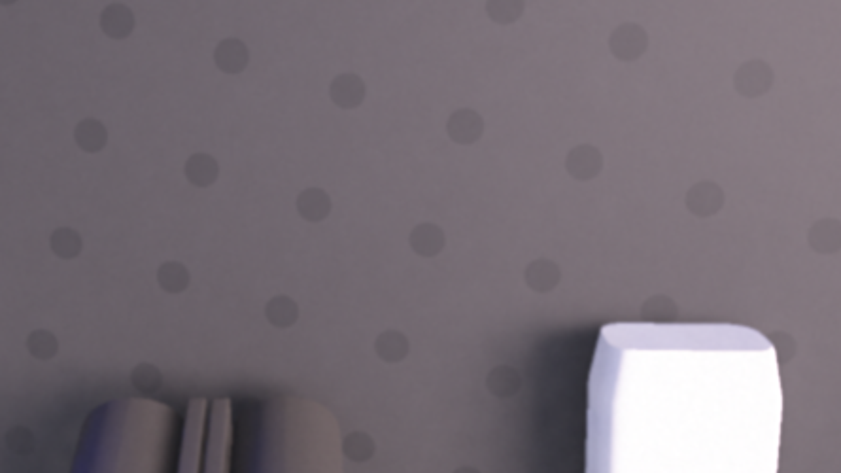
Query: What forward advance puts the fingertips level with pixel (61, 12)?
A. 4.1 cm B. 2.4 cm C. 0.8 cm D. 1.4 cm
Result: B. 2.4 cm
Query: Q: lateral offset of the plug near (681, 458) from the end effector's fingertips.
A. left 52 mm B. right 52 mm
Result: B. right 52 mm
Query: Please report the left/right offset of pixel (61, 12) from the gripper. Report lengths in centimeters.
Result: left 1.6 cm
